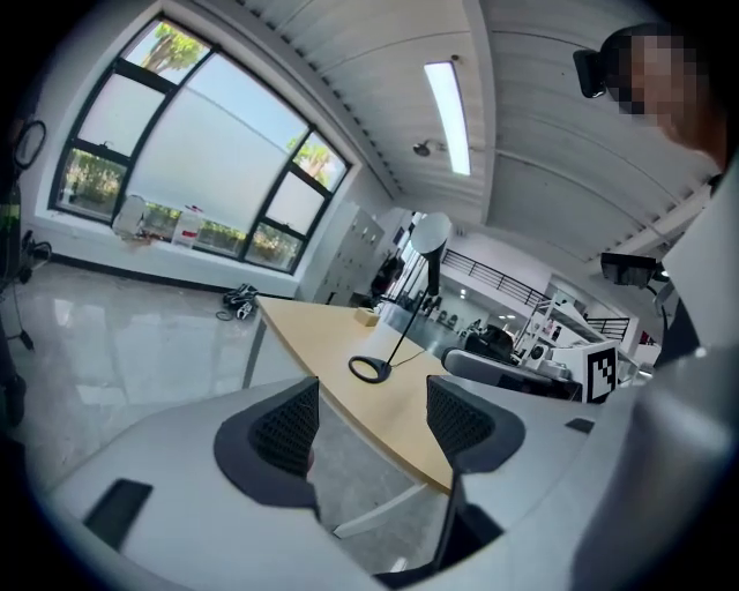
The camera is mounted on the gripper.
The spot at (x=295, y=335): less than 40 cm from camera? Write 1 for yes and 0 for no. 0
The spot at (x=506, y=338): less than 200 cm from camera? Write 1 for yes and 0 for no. 1
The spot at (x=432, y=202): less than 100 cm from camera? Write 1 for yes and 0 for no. 0
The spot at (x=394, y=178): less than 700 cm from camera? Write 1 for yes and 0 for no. 1
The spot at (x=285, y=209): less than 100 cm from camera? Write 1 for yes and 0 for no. 0
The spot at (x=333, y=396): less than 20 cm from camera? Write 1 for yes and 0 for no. 0
